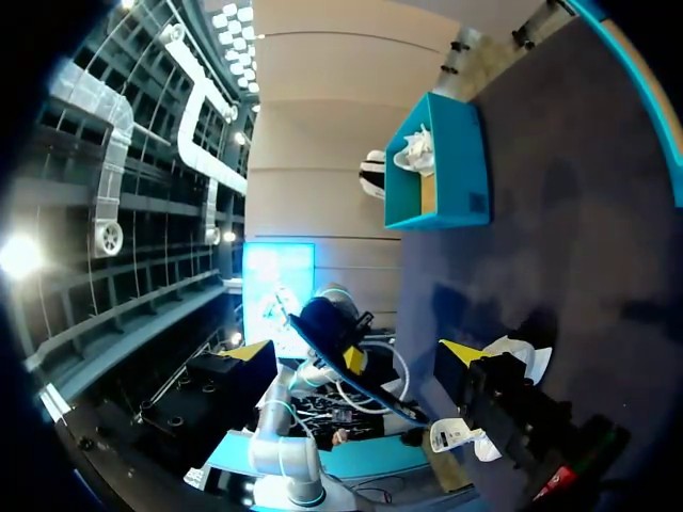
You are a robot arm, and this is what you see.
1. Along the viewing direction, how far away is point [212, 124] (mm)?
~3756 millimetres
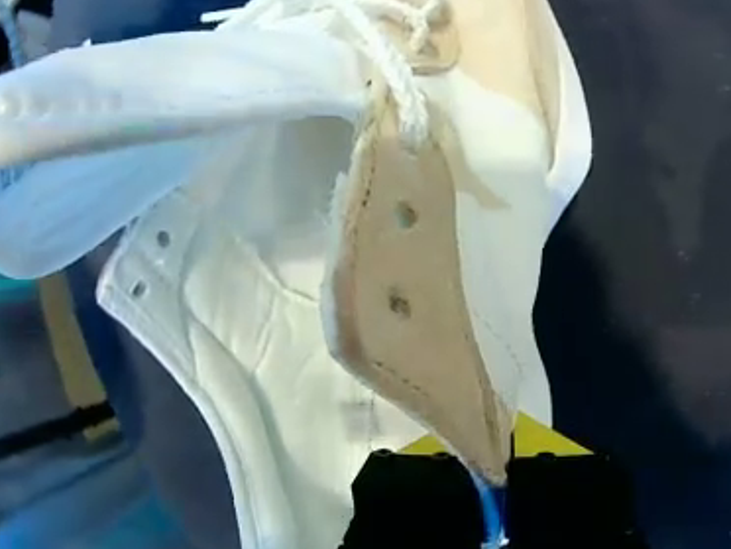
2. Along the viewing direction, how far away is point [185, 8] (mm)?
~292 millimetres
